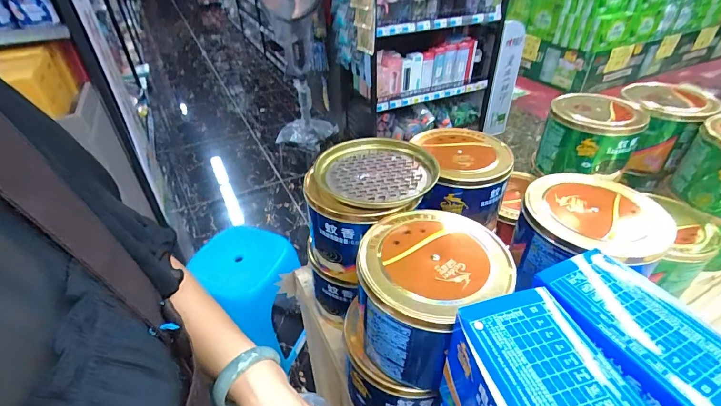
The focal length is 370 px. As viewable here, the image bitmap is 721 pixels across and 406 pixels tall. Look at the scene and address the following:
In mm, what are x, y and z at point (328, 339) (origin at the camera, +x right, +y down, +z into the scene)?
(-45, 188, 508)

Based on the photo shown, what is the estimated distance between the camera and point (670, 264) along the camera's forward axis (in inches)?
19.47

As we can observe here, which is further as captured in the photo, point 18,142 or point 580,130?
point 580,130

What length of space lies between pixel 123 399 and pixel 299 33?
252.5 cm

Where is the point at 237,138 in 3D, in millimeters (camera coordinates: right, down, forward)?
(-923, -482, 2758)

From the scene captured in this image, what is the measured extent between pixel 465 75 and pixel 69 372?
216.3cm

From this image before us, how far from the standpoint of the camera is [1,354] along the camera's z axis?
138mm

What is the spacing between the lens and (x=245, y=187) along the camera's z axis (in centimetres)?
239.3

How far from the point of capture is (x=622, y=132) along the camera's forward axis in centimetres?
53.5

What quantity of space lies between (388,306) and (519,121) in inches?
97.58

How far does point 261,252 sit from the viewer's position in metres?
1.21

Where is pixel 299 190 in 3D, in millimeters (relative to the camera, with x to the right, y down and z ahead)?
(-371, -77, 2222)

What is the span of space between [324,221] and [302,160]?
2378 millimetres

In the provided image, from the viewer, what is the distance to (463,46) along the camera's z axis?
1958 mm

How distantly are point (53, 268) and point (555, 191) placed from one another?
431 millimetres

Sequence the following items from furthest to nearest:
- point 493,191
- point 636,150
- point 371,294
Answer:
point 636,150 → point 493,191 → point 371,294

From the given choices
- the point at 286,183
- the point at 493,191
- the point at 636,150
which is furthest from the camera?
the point at 286,183

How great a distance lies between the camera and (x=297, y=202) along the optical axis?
2.15 metres

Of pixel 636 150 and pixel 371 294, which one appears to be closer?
pixel 371 294

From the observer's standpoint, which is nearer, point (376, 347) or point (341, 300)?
point (376, 347)

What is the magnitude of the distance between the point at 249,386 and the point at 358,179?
23.4 centimetres

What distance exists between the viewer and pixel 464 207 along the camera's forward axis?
0.46 m

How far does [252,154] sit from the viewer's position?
260.9 cm
